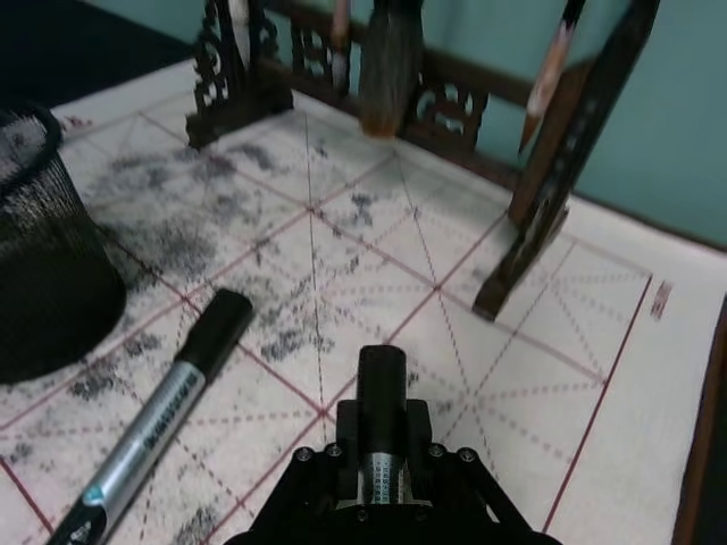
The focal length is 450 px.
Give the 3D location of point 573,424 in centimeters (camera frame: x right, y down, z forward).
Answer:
(9.8, 7.0, 20.4)

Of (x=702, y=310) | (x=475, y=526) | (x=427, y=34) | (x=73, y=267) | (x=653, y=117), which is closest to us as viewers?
(x=475, y=526)

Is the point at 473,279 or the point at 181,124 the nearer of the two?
the point at 473,279

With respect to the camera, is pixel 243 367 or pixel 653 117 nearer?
pixel 243 367

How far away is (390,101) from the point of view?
0.770 feet

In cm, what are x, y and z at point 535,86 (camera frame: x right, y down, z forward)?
(7.8, -8.3, 19.8)

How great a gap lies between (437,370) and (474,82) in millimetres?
147

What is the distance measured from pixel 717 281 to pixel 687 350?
7.1 centimetres

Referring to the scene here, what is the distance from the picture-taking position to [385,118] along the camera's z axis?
24.4 centimetres

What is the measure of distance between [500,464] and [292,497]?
0.347 ft

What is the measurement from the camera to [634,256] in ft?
0.944

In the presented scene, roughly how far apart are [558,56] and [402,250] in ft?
0.435

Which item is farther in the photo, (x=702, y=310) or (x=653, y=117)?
(x=653, y=117)

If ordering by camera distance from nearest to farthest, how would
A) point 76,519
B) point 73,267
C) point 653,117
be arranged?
point 76,519, point 73,267, point 653,117

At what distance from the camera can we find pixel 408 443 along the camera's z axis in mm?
149

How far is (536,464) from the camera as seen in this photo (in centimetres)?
19.0

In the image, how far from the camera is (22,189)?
0.155m

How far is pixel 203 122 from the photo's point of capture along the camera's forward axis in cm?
33.4

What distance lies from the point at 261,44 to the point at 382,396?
277 millimetres

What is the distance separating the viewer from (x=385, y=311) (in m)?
0.243

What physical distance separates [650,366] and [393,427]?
0.513 feet

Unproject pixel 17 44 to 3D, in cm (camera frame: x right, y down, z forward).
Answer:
(-34.6, -23.0, 44.8)

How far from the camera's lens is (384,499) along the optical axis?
0.476ft
